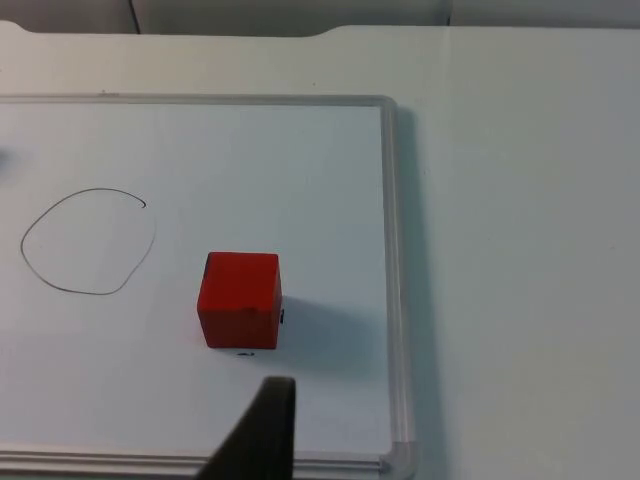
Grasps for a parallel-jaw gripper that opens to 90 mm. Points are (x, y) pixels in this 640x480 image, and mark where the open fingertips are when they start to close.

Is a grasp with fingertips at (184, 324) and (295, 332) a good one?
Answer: Yes

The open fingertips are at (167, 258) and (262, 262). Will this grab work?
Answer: No

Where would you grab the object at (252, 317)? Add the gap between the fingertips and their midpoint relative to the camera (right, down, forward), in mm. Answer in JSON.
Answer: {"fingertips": [[192, 305], [293, 308]], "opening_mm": 71, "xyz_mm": [-53, 35, 427]}

